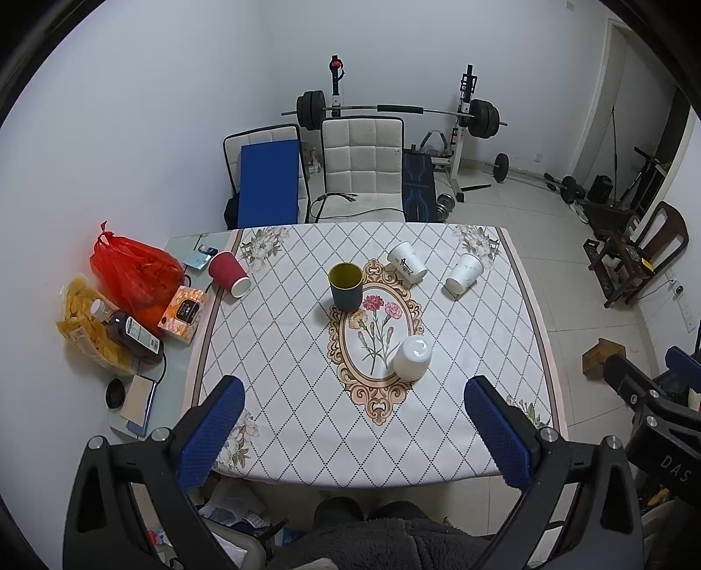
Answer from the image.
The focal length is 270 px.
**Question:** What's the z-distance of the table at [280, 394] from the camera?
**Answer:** 53.9cm.

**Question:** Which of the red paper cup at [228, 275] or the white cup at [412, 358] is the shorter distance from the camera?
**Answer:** The white cup.

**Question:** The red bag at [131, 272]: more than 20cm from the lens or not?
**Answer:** Yes.

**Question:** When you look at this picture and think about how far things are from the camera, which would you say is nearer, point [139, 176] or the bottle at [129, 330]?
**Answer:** The bottle at [129, 330].

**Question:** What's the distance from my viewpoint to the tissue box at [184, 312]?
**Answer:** 59.7cm.

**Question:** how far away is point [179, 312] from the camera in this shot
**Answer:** 59.8cm.

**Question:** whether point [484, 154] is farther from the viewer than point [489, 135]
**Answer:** Yes.

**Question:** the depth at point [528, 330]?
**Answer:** 58.8cm.

